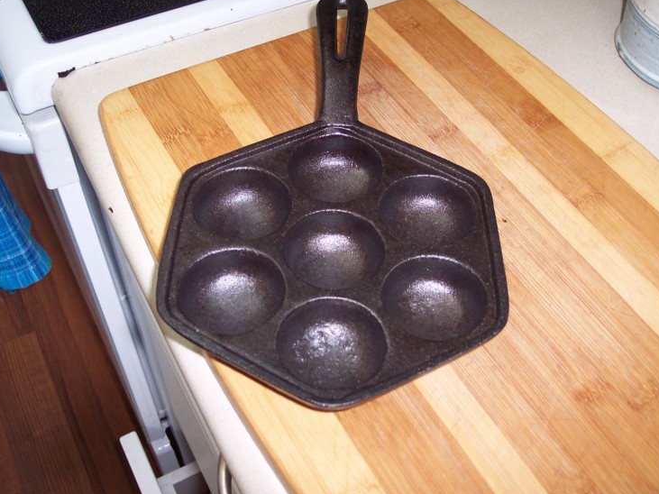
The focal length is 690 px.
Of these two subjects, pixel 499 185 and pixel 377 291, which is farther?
pixel 499 185

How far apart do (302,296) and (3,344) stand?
3.90 ft

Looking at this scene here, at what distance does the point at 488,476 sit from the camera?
481 millimetres

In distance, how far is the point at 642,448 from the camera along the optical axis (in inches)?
19.7

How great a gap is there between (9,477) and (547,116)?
118 centimetres

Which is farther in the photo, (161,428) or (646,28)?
(161,428)

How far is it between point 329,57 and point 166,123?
0.55ft

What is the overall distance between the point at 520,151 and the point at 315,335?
0.91 ft

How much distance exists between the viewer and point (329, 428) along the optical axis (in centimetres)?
49

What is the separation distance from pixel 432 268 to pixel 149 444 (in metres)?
0.97

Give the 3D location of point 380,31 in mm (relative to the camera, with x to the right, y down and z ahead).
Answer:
(56, -236, 751)

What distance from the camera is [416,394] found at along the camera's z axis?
511 millimetres

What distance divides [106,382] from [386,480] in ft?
3.58

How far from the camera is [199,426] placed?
0.71 meters

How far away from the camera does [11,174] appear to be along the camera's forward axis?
5.77 feet

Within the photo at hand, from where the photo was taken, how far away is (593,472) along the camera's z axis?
0.49 meters

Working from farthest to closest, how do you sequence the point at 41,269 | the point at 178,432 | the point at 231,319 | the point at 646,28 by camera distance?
the point at 41,269
the point at 178,432
the point at 646,28
the point at 231,319

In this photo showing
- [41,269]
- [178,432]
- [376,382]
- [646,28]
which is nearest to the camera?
[376,382]

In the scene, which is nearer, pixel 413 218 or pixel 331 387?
pixel 331 387

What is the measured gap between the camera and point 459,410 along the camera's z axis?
0.50m

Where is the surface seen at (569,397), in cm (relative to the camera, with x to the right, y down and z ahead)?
(18, 11, 52)

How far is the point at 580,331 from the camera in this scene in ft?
1.80

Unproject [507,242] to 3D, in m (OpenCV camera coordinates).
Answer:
(0.15, 0.00, 0.59)
